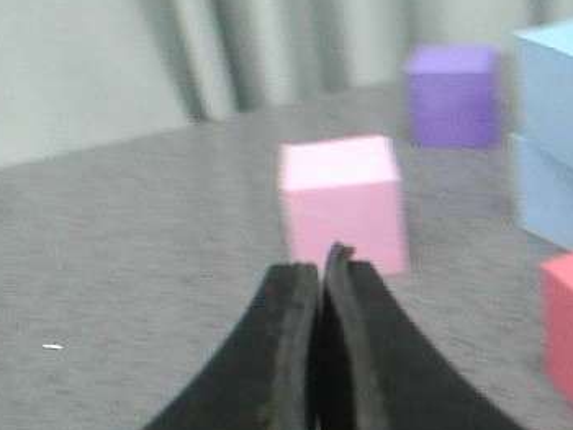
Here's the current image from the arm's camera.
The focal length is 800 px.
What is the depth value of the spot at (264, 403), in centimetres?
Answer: Depth: 8.1 cm.
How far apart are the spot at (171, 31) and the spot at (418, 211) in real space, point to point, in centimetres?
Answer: About 30.1 cm, straight-line.
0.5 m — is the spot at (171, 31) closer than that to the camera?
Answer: no
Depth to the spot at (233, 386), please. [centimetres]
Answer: About 8.4 cm.
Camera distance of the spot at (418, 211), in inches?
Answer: Roughly 20.2 in from the viewpoint.
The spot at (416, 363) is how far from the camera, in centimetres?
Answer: Estimated at 8.8 cm.
